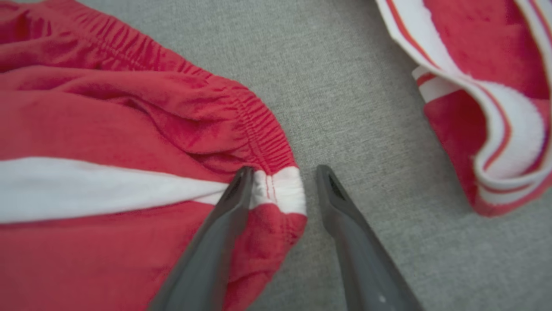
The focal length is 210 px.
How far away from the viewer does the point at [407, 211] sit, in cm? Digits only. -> 8.6
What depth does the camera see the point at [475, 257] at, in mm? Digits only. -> 80
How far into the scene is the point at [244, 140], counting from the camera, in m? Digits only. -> 0.098
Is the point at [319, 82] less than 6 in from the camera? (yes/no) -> yes
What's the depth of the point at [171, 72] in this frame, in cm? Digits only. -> 10.1
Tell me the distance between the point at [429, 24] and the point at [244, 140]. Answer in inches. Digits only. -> 3.9
